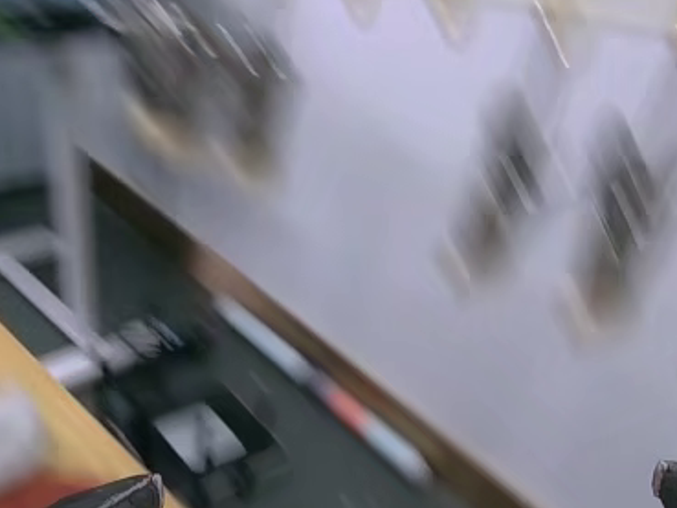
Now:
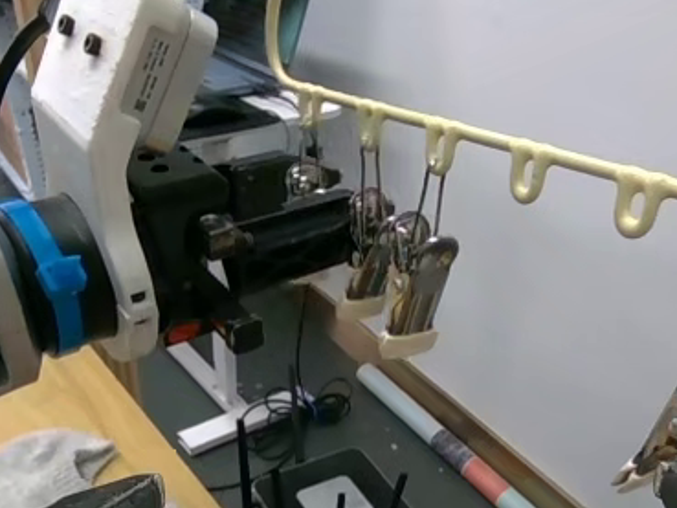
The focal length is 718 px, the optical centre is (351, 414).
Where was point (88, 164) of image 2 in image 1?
out of view
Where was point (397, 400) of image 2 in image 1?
[261, 336]
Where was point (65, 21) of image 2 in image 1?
out of view
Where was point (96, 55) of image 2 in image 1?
out of view
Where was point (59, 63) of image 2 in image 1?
out of view
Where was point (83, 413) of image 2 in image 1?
out of view
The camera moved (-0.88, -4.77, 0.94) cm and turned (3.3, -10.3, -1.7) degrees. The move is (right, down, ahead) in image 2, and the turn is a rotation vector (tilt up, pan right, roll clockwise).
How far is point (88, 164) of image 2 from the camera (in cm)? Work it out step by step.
In image 1: out of view, so can't triangulate
Estimated depth ~ 19.8 cm
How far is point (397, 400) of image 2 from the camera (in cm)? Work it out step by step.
In image 1: (261, 336)
Lens distortion: small
Without the rotation = (261, 336) rotated by (-3.3, 10.3, 1.7) degrees = (392, 377)
Shift in y = 377 - 400 = -23 px
Pixels from centre = 377 - 414 = -37 px
Depth = (focal length * move down - pixels from centre * move ahead) / shift = (718 * (-4.77) - (-37) * 0.94) / (-23) = (-3424.86 - (-34.78)) / (-23) = -3390.08 / (-23) = 147.4 cm
